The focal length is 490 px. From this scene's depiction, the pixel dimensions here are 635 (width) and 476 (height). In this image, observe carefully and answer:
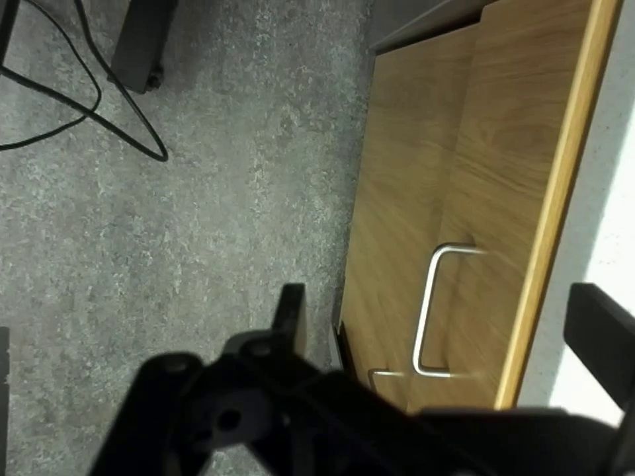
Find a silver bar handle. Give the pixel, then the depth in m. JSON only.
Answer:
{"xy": [424, 311], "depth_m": 0.380}

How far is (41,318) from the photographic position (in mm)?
1150

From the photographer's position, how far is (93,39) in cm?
99.0

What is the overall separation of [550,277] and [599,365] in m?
0.153

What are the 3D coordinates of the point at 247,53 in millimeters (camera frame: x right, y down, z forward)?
(-145, -383, 1017)

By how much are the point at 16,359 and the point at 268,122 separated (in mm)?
810

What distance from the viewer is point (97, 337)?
3.856 feet

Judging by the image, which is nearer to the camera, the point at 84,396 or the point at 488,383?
the point at 488,383

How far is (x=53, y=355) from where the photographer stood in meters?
1.177

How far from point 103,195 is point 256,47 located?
0.459 meters

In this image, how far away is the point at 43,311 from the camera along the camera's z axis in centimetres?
114.5

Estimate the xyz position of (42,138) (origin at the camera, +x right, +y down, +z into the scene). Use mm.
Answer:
(-566, -206, 1032)

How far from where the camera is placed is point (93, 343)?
1178 millimetres

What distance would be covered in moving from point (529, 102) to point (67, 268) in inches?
42.80

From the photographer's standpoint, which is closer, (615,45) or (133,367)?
(615,45)

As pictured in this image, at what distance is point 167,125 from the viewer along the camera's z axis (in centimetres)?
104.7

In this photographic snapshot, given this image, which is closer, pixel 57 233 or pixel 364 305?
pixel 364 305

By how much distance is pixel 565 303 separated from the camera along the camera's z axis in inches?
10.05
